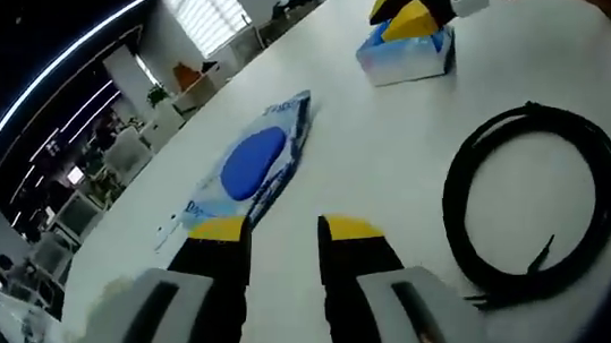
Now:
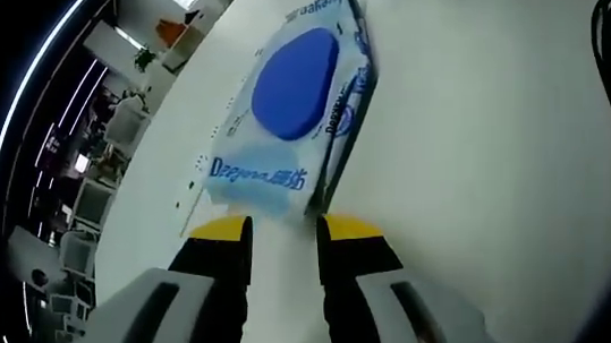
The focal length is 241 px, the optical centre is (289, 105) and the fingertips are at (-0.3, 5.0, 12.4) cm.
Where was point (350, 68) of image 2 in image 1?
[282, 162]
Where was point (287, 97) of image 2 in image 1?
[242, 173]
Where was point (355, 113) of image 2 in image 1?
[273, 192]
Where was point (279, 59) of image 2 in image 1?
[246, 144]
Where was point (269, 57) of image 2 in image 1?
[242, 140]
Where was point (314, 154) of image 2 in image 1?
[243, 211]
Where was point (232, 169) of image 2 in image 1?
[199, 210]
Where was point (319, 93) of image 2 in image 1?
[259, 175]
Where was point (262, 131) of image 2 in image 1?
[222, 191]
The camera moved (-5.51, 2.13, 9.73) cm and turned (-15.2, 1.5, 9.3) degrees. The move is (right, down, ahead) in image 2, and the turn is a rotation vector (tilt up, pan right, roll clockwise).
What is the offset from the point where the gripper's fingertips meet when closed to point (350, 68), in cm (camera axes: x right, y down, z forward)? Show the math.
In image 1: (282, 162)
Lens distortion: small
With the camera's turn undone = (282, 162) rotated by (15.2, -1.5, -9.3) degrees = (280, 98)
Shift in x = 280 - 350 = -70 px
Pixels from centre = 280 - 289 = -9 px
Depth = (focal length * move right - pixels from centre * move ahead) / shift = (241 * (-5.51) - (-9) * 9.73) / (-70) = (-1327.91 - (-87.57)) / (-70) = -1240.34 / (-70) = 17.7 cm
Right of the camera = (x - centre x) * depth / focal length = (350 - 289) * 17.7 / 241 = 4.5 cm
Down from the camera = (y - centre y) * depth / focal length = (68 - 105) * 17.7 / 241 = -2.7 cm
Offset = (right, down, depth) - fingertips = (4.5, -2.7, 17.7) - (-0.3, 5.0, 12.4) = (4.8, -7.7, 5.3) cm
Would closing now pinch that exact spot? no
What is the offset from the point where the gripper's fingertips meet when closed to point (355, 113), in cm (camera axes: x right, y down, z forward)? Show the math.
In image 1: (273, 192)
Lens distortion: small
With the camera's turn undone = (273, 192) rotated by (15.2, -1.5, -9.3) degrees = (276, 127)
Shift in x = 276 - 355 = -79 px
Pixels from centre = 276 - 289 = -13 px
Depth = (focal length * move right - pixels from centre * move ahead) / shift = (241 * (-5.51) - (-13) * 9.73) / (-79) = (-1327.91 - (-126.49)) / (-79) = -1201.42 / (-79) = 15.2 cm
Right of the camera = (x - centre x) * depth / focal length = (355 - 289) * 15.2 / 241 = 4.2 cm
Down from the camera = (y - centre y) * depth / focal length = (113 - 105) * 15.2 / 241 = 0.5 cm
Offset = (right, down, depth) - fingertips = (4.2, 0.5, 15.2) - (-0.3, 5.0, 12.4) = (4.5, -4.5, 2.8) cm
Would closing now pinch that exact spot? no
